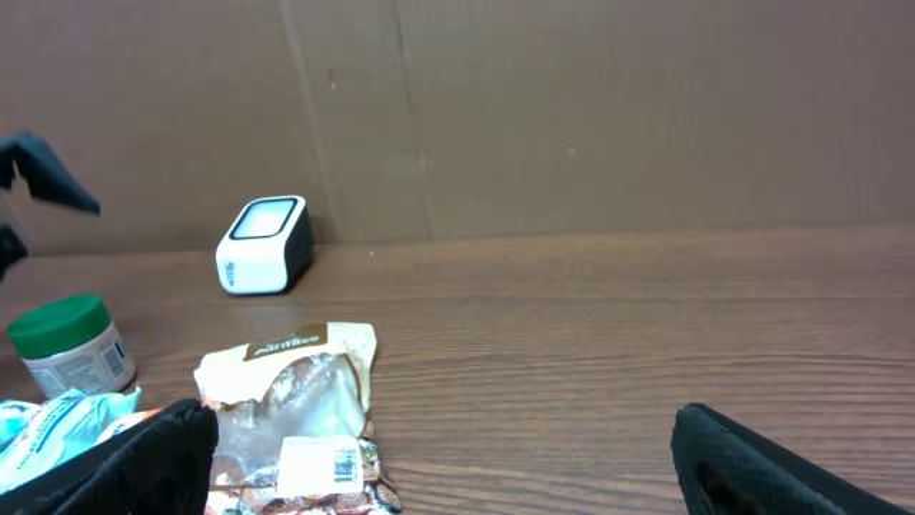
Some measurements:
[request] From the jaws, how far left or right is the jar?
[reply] 0.32 m left
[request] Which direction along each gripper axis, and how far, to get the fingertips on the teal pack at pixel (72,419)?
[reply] 0.29 m left, 0.18 m down, 0.19 m forward
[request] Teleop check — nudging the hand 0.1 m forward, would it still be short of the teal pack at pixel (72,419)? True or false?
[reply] true
